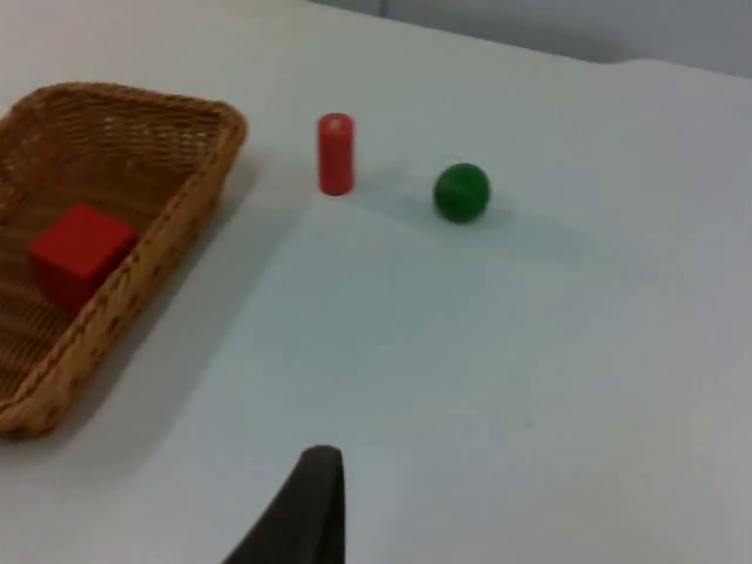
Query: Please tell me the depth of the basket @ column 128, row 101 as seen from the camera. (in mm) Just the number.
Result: 567
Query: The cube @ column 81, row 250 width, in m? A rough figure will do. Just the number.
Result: 0.07
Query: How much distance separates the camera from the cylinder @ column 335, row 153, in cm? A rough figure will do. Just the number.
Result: 55
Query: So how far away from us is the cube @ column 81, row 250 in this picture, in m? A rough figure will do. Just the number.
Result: 0.45
